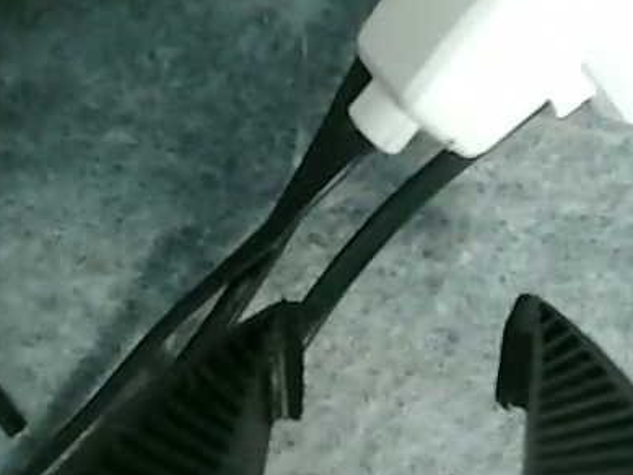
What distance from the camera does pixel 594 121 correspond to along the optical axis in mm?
140

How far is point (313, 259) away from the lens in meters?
0.15

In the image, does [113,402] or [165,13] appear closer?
[165,13]

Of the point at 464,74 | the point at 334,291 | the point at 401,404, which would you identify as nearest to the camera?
the point at 464,74

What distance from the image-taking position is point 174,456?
94 mm

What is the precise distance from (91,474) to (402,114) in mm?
64

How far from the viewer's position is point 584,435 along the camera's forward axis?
0.09 m

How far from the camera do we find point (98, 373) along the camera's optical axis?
6.33 inches

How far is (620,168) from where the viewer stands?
0.468 ft

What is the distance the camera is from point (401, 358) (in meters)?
0.16

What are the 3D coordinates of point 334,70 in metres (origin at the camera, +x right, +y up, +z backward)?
(0.003, 0.032, -0.140)

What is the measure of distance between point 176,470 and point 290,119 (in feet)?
0.24

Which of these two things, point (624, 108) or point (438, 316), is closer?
point (624, 108)

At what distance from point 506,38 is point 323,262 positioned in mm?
65

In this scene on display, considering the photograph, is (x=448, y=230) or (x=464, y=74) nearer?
(x=464, y=74)

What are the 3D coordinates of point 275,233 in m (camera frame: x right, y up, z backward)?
(-0.008, 0.001, -0.141)

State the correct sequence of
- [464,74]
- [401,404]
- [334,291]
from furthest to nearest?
[401,404], [334,291], [464,74]

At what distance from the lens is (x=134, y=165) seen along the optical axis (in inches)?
5.82

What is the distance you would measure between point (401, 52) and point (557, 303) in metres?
0.07

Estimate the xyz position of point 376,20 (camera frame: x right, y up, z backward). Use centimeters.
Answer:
(1.0, 3.6, -11.8)

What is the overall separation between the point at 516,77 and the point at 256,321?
0.181ft

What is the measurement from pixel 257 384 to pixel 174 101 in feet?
0.20

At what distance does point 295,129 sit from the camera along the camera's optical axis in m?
0.14
